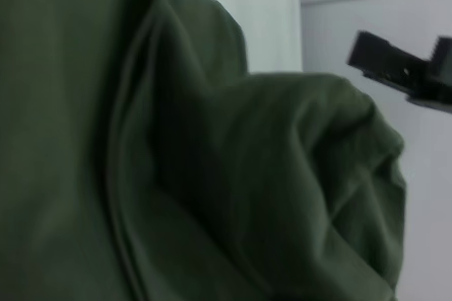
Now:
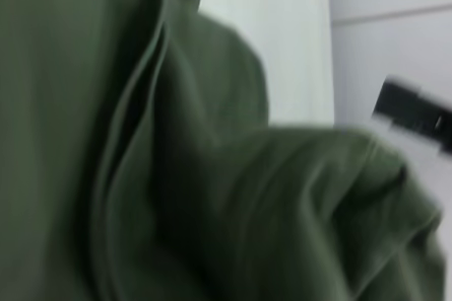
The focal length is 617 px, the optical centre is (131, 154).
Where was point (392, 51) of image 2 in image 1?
[358, 23]
